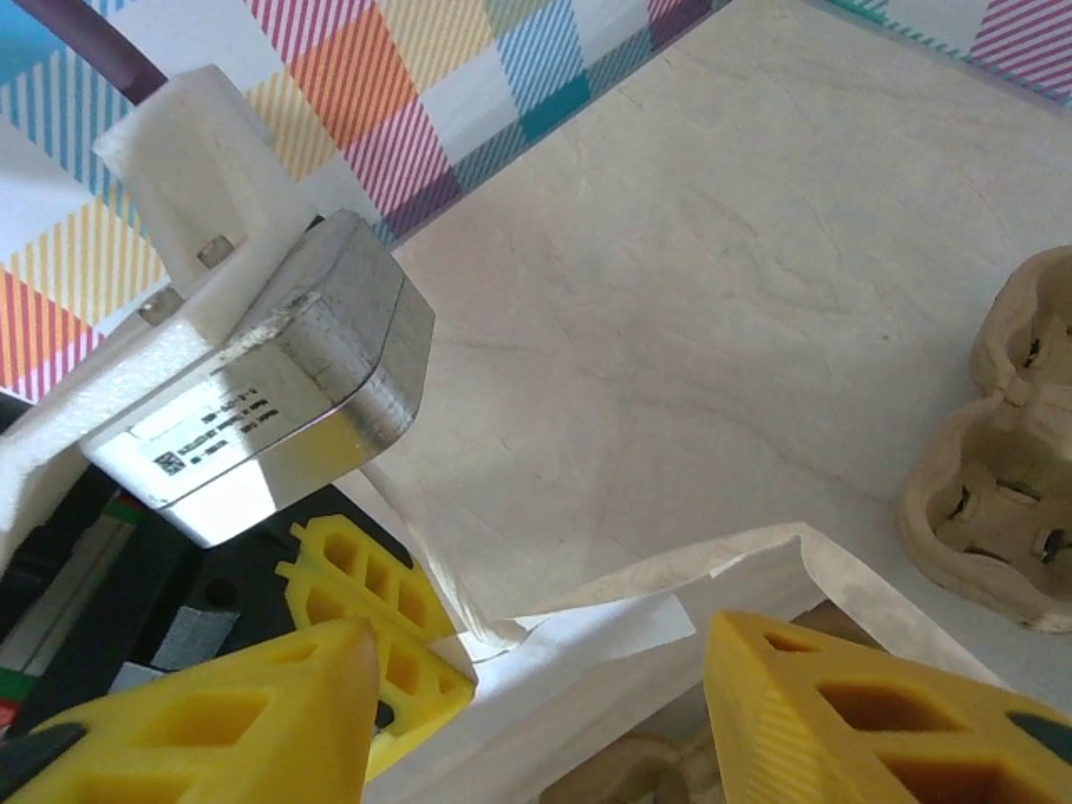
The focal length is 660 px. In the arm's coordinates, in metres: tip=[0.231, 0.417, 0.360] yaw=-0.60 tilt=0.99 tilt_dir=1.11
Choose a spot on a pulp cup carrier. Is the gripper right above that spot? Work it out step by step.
Pulp cup carrier: pixel (1004, 469)
Where the gripper would land: (660, 743)
Gap right in the picture ≈ 0.209 m
Gap up in the picture ≈ 0.132 m
Picture right, in the arm's axes = (cos(yaw), sin(yaw)) = (cos(-0.60), sin(-0.60)) = (0.825, -0.565)
Picture up, in the arm's axes = (-sin(yaw), cos(yaw)) = (0.565, 0.825)
Move = gap right × picture right + gap up × picture up = 0.209 × (0.825, -0.565) + 0.132 × (0.565, 0.825) = (0.247, -0.009) m
Target = tip + move = (0.231, 0.417) + (0.247, -0.009) = (0.478, 0.408) m
Distance to move = √(0.247² + (-0.009)²) = 0.247 m
Lined up (within 0.02 m)? 0.247 ≥ 0.02, so no
